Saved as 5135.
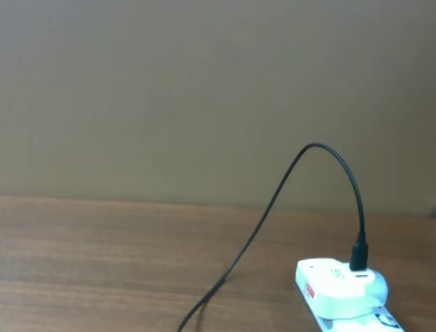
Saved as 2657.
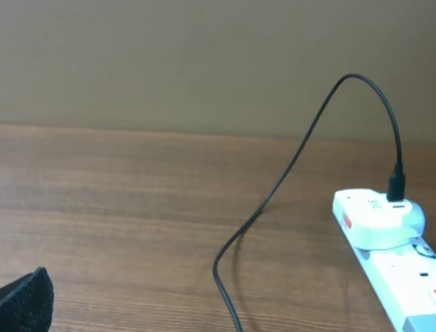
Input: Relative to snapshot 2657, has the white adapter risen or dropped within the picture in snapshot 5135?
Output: dropped
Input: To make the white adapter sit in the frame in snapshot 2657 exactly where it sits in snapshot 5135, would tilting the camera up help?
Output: yes
